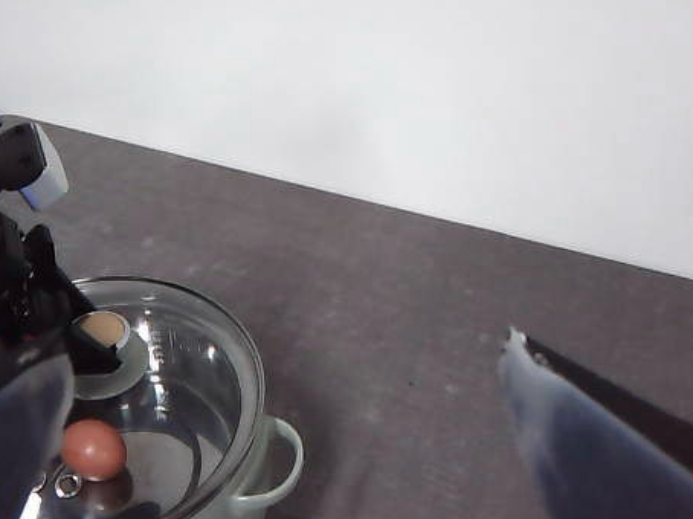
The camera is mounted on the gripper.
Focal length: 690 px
gripper advance to level with the pot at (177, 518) ... 22.2 cm
gripper tip distance to the reddish-brown egg ... 44.7 cm
TCP line-up move for the pot ... left: 6.8 cm / down: 26.5 cm
